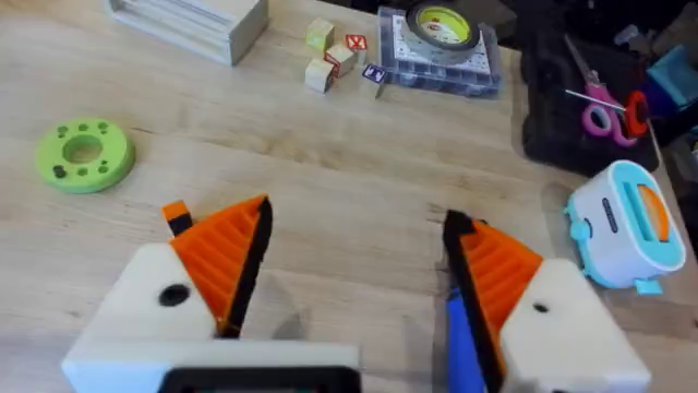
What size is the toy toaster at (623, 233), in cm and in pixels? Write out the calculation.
True span ≈ 14.0 cm
Opposite edges: (597, 173), (649, 293)
Span in pixels = √((649 - 597)² + (293 - 173)²) = 131 px
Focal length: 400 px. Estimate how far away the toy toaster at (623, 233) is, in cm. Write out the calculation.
Depth = focal length · true span / span in pixels = 400 · 14.0 / 131 = 42.7 cm
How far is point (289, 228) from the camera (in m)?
0.446
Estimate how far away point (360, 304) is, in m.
0.420
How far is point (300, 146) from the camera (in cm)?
50.2
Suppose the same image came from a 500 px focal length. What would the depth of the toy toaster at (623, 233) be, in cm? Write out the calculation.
Depth = focal length · true span / span in pixels = 500 · 14.0 / 131 = 53.4 cm
